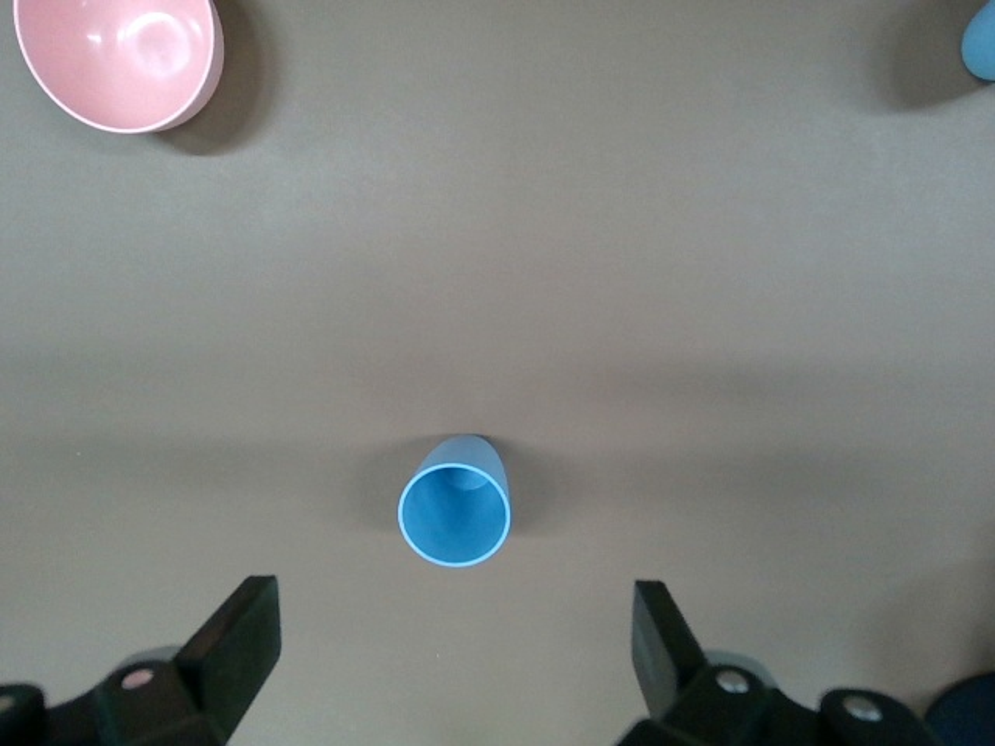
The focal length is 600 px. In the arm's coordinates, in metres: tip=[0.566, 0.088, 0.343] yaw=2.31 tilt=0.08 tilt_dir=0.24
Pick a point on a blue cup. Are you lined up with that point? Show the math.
Blue cup: pixel (454, 508)
Spot straight below the gripper: (499, 370)
Gap right in the picture ~ -0.037 m
Gap up in the picture ~ -0.108 m
Picture right, in the arm's axes = (cos(yaw), sin(yaw)) = (cos(2.31), sin(2.31)) = (-0.674, 0.739)
Picture up, in the arm's axes = (-sin(yaw), cos(yaw)) = (-0.739, -0.674)
Move = gap right * picture right + gap up * picture up = -0.037 * (-0.674, 0.739) + (-0.108) * (-0.739, -0.674) = (0.105, 0.045) m
Goal = tip + move = (0.566, 0.088) + (0.105, 0.045) = (0.671, 0.133) m
Distance to move = sqrt(0.105**2 + 0.045**2) = 0.114 m
Lined up (within 0.02 m)? 0.114 >= 0.02, so no
